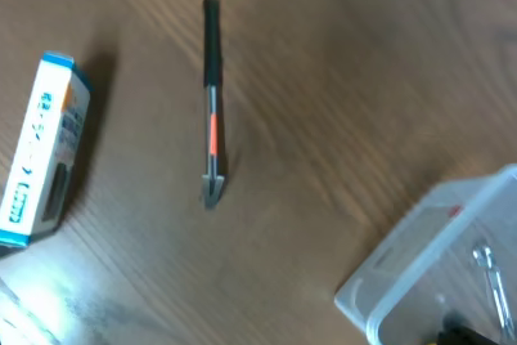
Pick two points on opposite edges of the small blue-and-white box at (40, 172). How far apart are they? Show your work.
Real span ~ 13.4 cm
Endpoints: (20, 248), (72, 58)
Span in the image = sqrt((72 - 20)**2 + (248 - 58)**2) = 197 px
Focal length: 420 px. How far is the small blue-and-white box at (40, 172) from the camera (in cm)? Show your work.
Distance from the camera = focal length * real span / span in the image = 420 * 13.4 / 197 = 28.6 cm
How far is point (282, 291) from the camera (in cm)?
38.9
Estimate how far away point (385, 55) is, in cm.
40.3
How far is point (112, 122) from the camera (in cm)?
36.3
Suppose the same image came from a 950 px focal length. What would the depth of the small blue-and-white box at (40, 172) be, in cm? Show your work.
Distance from the camera = focal length * real span / span in the image = 950 * 13.4 / 197 = 64.6 cm
